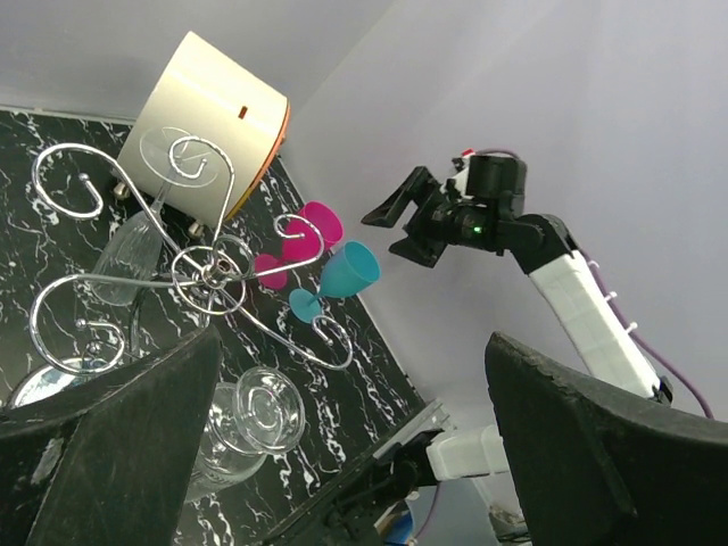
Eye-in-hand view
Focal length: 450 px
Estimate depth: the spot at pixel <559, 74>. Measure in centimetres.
72 cm
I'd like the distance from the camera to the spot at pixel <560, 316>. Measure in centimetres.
52 cm
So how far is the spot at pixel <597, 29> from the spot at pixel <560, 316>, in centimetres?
48 cm
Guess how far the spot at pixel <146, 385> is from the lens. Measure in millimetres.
97 mm
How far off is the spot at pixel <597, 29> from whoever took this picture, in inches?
27 in
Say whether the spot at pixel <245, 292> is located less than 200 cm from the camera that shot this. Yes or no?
Yes
